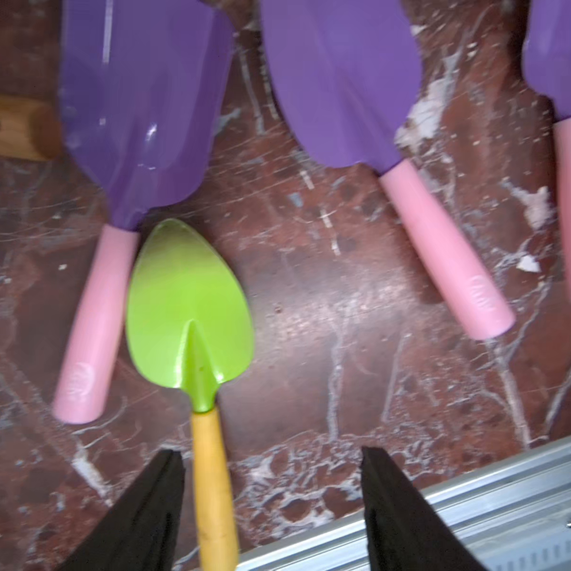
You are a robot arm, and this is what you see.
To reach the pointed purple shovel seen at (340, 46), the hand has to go right.
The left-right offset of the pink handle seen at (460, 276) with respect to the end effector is 10.1 cm right.
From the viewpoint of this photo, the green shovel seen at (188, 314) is 18.8 cm away.
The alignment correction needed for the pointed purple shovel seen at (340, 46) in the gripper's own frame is 3.4 cm right and 11.5 cm up.
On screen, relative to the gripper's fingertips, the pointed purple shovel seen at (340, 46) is higher.
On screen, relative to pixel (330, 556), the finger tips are higher.
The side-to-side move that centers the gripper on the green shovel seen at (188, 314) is 4.8 cm left.
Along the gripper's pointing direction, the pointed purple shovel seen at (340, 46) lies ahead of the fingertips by 12.7 cm.
